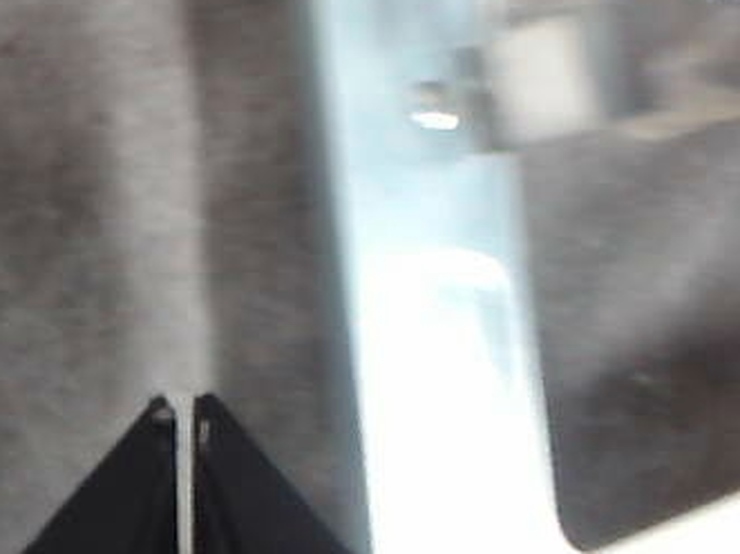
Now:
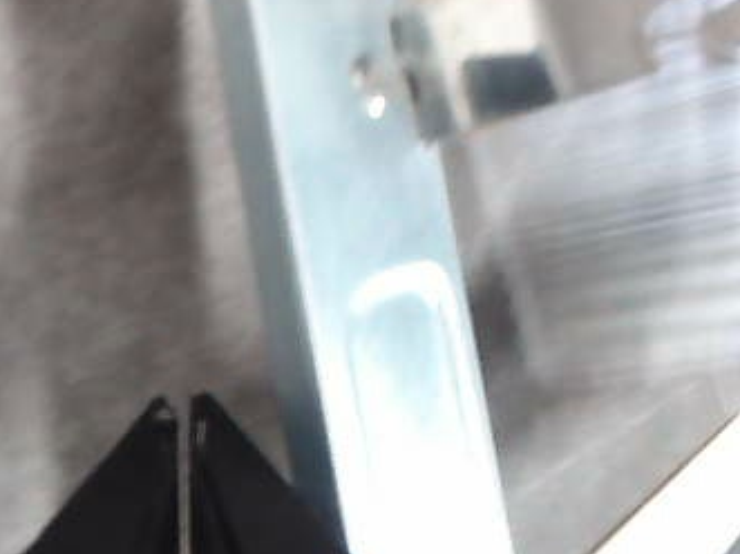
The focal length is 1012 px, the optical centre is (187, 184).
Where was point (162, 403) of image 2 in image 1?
on the gripper
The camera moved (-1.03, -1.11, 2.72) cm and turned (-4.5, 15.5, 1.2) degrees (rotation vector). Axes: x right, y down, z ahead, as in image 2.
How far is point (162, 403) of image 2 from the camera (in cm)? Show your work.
In image 1: it moves with the camera, so can't triangulate
Depth by eye ≈ 11.2 cm
